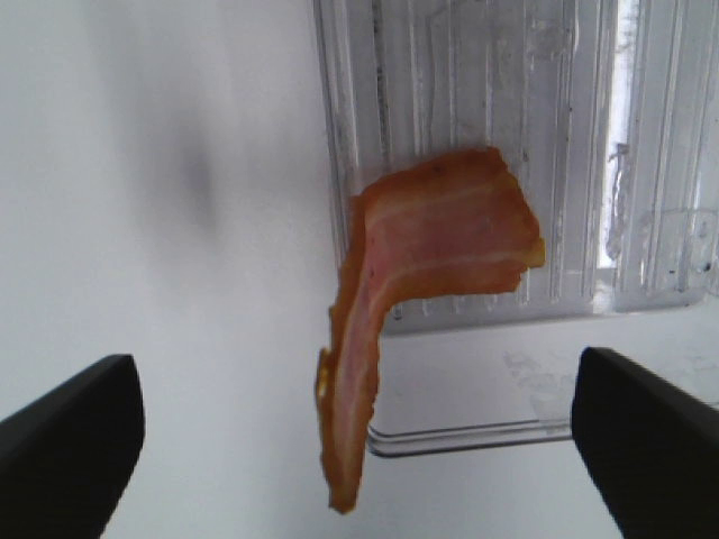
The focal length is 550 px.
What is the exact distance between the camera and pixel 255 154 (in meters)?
0.17

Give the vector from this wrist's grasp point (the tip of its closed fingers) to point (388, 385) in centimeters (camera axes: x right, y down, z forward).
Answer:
(1.1, 1.9, 8.0)

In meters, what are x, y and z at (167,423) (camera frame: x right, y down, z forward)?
(-0.069, 0.065, 0.203)

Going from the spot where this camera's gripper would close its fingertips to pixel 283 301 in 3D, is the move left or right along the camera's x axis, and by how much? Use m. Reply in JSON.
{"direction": "left", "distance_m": 0.025}

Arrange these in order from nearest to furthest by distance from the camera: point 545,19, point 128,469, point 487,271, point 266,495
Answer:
point 128,469
point 545,19
point 487,271
point 266,495

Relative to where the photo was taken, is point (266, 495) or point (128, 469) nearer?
point (128, 469)

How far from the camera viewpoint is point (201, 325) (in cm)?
19.0

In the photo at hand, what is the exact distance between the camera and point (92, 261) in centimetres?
18.0

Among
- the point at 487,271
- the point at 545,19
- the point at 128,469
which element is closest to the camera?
the point at 128,469

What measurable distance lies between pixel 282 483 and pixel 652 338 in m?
0.15

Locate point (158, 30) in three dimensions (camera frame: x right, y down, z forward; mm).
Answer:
(-56, -60, 157)

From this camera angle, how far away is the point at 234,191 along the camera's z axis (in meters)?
0.17

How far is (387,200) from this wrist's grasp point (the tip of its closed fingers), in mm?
67

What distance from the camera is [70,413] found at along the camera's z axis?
9.2 cm

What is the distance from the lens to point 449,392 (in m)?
0.17

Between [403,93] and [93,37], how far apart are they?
89mm

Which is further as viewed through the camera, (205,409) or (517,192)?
(205,409)

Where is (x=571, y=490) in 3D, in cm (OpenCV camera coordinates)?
(8.5, 9.8, 22.3)

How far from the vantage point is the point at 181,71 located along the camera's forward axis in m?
0.16

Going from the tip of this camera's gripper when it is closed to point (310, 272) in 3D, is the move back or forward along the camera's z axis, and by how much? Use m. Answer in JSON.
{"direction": "forward", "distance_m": 0.064}

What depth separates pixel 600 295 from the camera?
0.633 ft

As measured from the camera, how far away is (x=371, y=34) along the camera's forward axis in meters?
0.16

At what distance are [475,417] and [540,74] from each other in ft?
0.34

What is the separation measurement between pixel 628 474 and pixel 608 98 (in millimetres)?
112

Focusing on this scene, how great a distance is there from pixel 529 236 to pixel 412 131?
5.1 cm

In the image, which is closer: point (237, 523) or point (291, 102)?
point (291, 102)

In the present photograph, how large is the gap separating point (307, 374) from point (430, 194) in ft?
0.26
